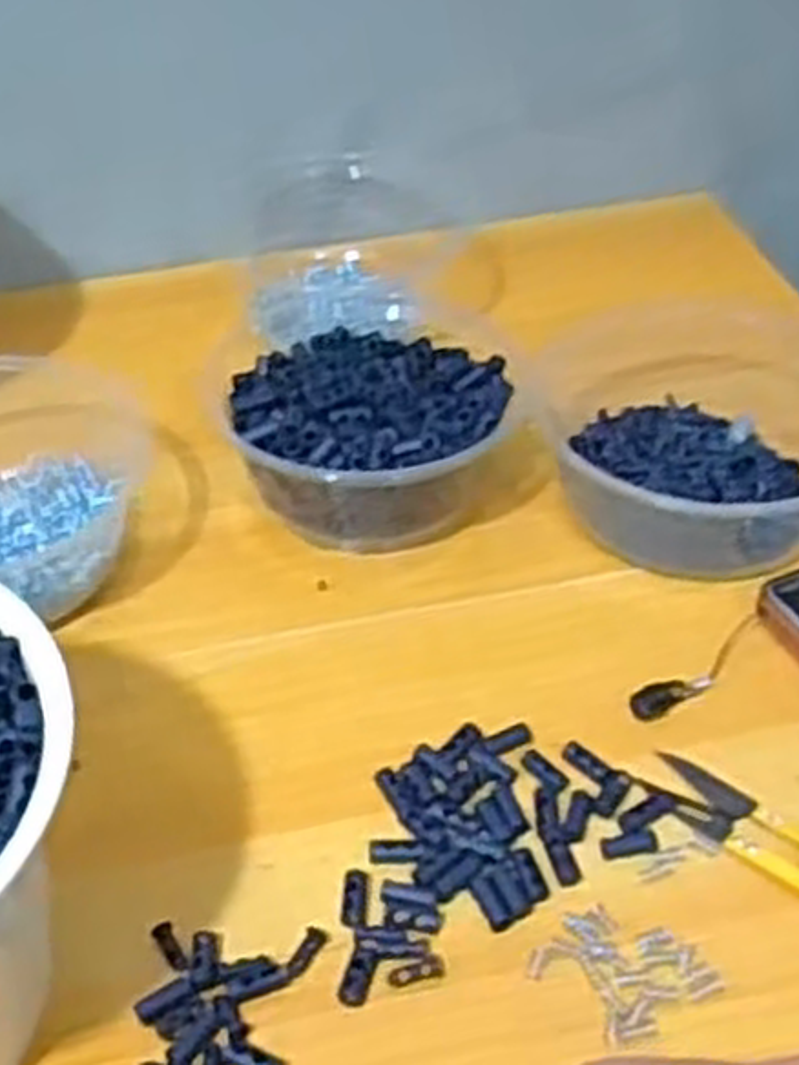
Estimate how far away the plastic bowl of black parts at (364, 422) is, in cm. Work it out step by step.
Endpoints: (217, 412), (529, 412)
Actual size ≈ 13.7 cm
Apparent size = 529 − 217 = 312 px
Focal length ≈ 1390 px
Depth = focal length × actual size ÷ apparent size = 1390 × 13.7 ÷ 312 = 61.0 cm
